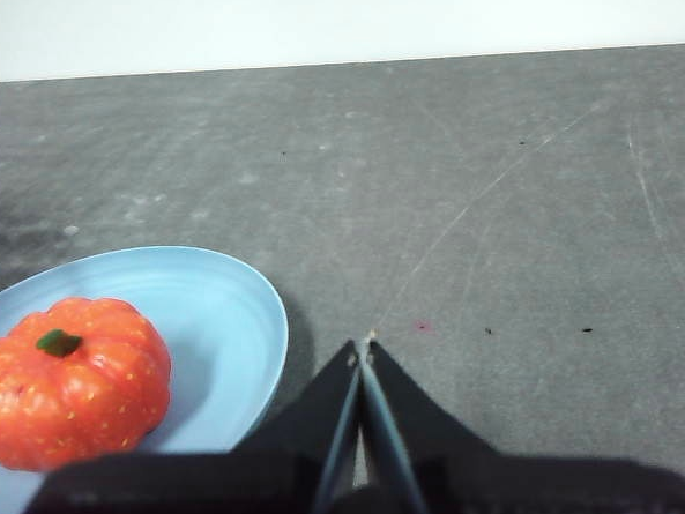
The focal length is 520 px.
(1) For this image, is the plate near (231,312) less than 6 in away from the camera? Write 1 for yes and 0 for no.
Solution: 0
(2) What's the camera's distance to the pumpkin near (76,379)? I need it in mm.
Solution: Maybe 217 mm.
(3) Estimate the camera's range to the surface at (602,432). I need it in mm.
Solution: Looks like 233 mm.
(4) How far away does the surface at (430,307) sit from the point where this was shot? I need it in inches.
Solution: About 12.2 in from the camera.
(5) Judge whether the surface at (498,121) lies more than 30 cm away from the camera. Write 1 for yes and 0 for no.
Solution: 1
